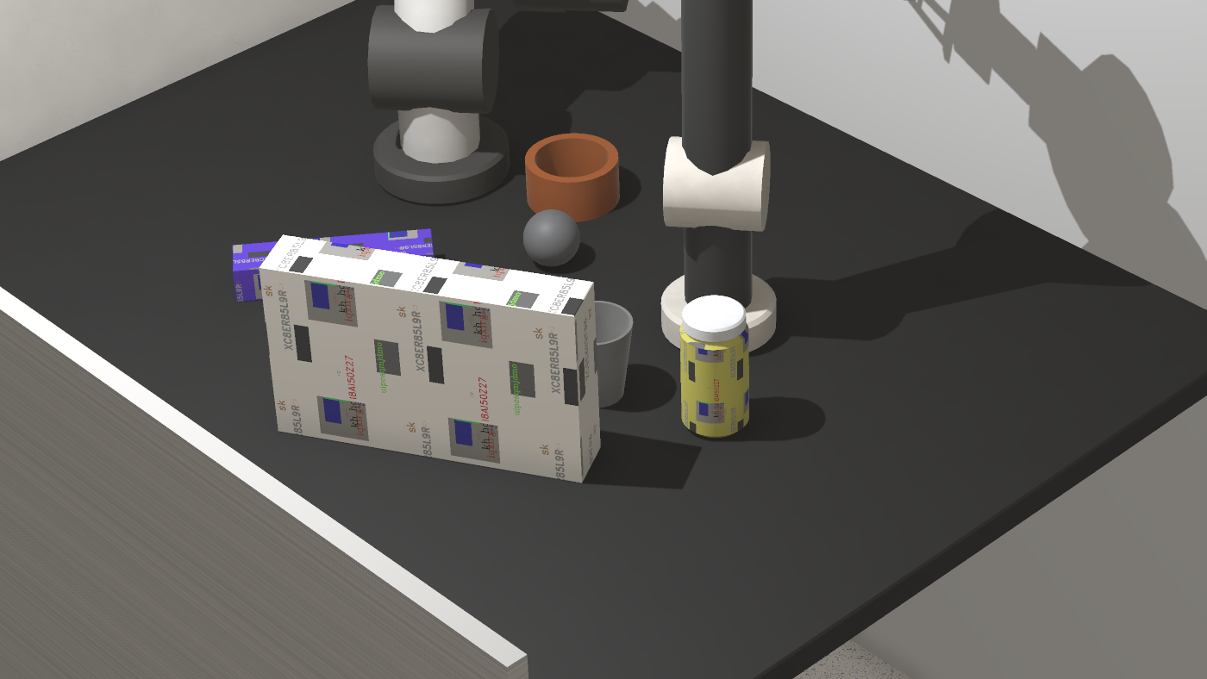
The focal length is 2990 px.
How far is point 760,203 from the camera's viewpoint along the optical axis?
9.011ft

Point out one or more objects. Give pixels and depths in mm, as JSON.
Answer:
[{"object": "jar", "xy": [715, 366], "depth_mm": 2686}]

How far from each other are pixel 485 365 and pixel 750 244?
31.6cm

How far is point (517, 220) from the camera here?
10.011 ft

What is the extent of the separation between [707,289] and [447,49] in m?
0.395

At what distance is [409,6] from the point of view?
300.9cm

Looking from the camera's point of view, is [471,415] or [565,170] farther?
[565,170]

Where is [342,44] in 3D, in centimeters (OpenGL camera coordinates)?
(-29.4, 33.2, -336.1)

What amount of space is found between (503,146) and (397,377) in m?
0.487

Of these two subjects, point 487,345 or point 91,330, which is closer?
point 487,345

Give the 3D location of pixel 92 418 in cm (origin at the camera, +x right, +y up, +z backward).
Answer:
(-43.9, -6.8, -256.4)

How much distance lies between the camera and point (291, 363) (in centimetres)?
271.5

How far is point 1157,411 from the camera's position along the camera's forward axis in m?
2.760

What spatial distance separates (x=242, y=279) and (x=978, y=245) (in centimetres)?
73.2

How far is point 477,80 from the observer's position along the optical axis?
3.003 meters

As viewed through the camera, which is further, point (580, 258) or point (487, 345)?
point (580, 258)

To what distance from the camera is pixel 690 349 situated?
2686mm

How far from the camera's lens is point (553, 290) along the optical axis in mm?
2617
